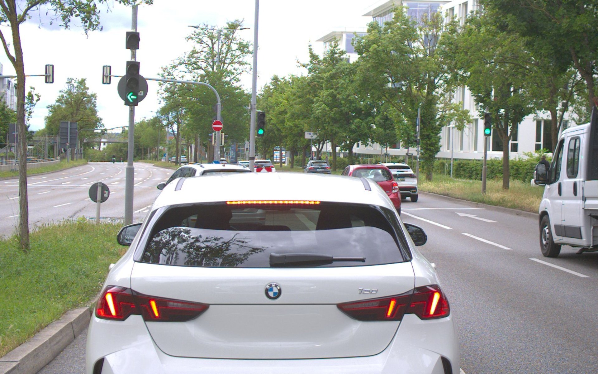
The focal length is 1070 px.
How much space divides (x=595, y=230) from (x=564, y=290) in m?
2.51

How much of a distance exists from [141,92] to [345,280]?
53.5 feet

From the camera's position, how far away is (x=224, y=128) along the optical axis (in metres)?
56.7

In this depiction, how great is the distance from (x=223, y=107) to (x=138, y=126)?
3605 centimetres

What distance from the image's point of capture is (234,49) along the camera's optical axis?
7531 centimetres

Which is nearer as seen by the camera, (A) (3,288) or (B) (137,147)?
(A) (3,288)

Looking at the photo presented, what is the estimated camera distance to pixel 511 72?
3633cm

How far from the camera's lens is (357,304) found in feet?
15.2

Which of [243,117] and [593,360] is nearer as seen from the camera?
[593,360]

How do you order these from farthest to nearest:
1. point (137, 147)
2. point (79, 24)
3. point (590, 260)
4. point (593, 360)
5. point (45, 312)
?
point (137, 147) > point (590, 260) > point (79, 24) > point (45, 312) > point (593, 360)

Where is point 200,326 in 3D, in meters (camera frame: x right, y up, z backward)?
(-0.42, -0.62, -4.66)

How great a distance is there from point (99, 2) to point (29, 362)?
272 inches

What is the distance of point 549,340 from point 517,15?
22349mm

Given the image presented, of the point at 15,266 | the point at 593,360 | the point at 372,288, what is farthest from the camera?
the point at 15,266

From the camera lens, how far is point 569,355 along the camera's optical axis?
8690 mm

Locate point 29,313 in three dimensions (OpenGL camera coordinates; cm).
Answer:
(-229, -111, -915)

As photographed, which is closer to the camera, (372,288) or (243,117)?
(372,288)

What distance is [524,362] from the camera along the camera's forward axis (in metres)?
8.52

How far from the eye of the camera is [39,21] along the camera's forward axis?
14.5m

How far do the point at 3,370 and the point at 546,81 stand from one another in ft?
101

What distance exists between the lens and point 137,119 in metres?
20.7

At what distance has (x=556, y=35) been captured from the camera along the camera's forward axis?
32.1 m

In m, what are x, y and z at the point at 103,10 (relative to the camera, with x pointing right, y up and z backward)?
(-2.59, 2.30, -14.26)
